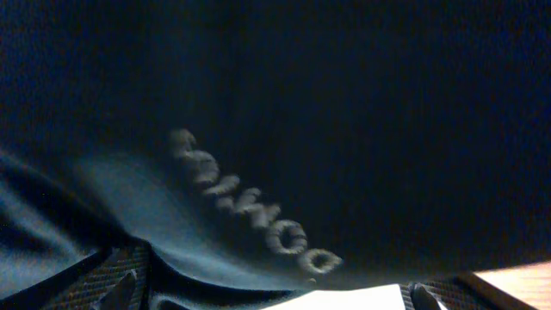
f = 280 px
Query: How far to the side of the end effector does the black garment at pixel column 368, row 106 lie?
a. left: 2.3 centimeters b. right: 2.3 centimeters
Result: b
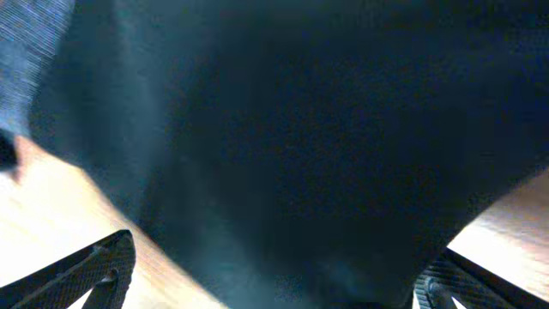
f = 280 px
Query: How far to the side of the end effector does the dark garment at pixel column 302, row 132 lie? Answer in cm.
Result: right: 1.3 centimeters
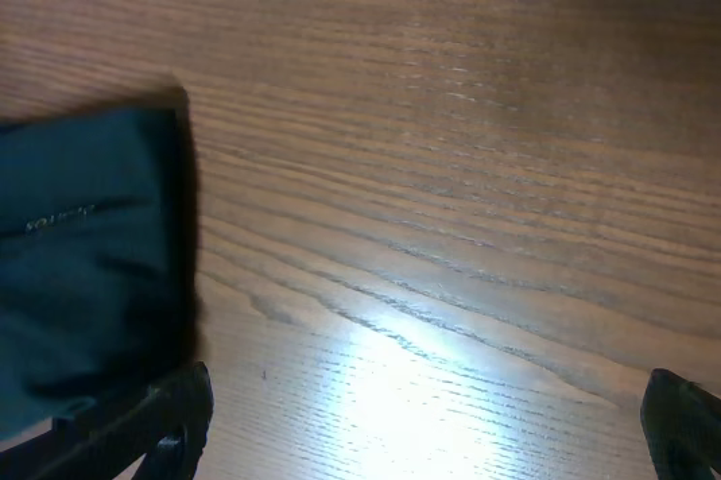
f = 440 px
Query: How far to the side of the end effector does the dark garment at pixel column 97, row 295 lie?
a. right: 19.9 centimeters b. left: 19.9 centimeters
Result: b
